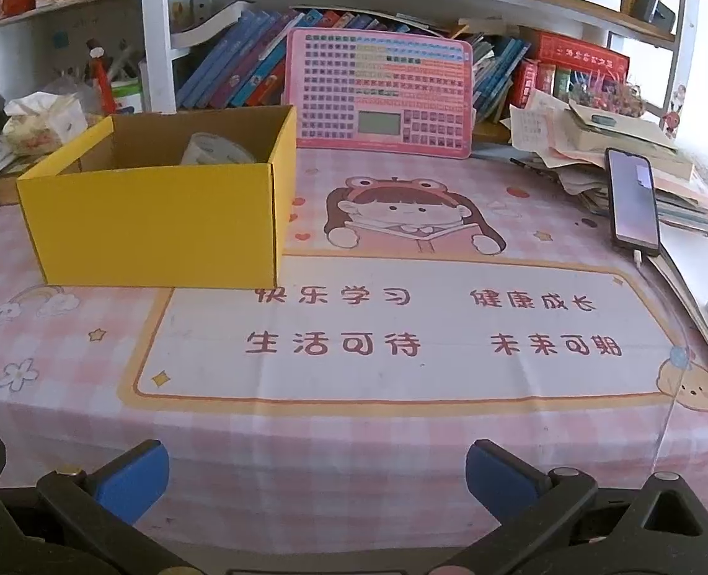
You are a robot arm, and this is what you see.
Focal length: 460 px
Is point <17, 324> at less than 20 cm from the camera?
nope
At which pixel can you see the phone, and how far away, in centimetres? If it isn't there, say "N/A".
<633, 204>, 54 cm
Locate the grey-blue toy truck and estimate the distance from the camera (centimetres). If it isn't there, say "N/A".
N/A
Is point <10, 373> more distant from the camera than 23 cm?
yep
